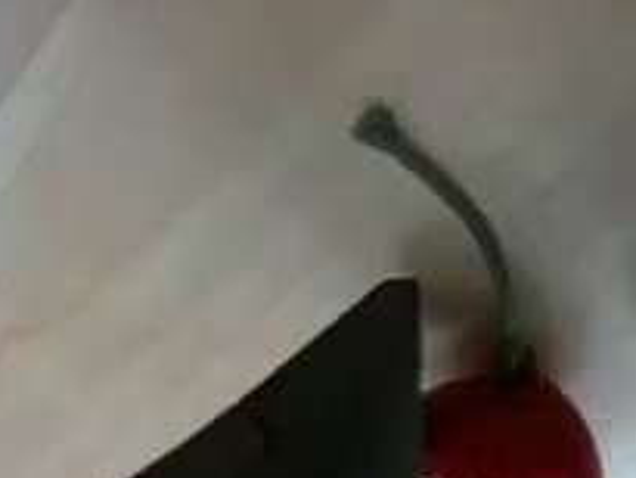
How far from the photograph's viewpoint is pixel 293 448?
6.9 cm

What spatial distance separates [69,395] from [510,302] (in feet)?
0.18

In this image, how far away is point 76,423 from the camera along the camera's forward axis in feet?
0.43

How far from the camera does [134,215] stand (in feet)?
0.34

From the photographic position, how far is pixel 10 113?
9.8 centimetres

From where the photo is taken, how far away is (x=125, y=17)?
0.290ft

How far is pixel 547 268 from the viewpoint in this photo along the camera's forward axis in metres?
0.10

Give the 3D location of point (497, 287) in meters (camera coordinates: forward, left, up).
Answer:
(0.101, -0.018, -0.005)

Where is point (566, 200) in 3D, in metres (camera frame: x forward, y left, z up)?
(0.093, -0.023, 0.004)

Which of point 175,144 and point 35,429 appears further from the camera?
point 35,429

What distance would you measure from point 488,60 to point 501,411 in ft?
0.12

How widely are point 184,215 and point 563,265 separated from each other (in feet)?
0.12

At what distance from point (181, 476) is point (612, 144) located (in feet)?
0.15

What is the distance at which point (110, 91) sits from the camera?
0.09 metres

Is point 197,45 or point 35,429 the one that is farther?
point 35,429

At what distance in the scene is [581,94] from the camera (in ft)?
0.28

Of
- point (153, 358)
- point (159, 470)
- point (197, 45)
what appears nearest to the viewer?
point (159, 470)

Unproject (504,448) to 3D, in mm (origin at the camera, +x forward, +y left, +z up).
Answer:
(99, -18, -20)

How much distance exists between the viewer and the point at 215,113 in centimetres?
9.4

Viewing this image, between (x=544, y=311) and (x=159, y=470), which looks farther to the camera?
(x=544, y=311)

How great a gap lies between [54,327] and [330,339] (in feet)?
0.14

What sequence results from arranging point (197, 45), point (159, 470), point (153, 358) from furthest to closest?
point (153, 358) → point (197, 45) → point (159, 470)
